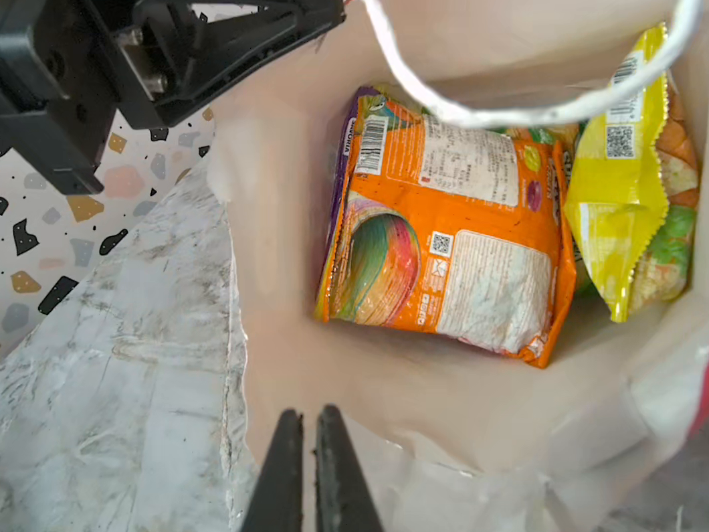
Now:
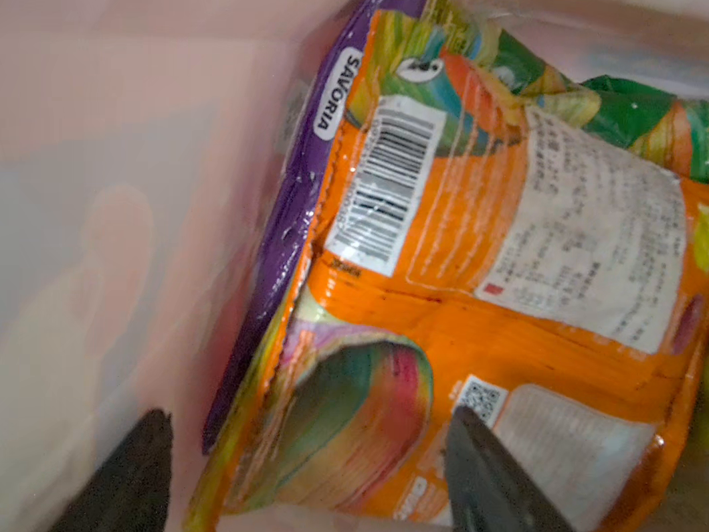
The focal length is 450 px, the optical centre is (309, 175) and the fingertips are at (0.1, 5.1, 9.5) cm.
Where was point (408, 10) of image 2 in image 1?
[371, 94]
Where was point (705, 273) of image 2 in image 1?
[535, 172]
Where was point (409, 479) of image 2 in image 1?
[420, 295]
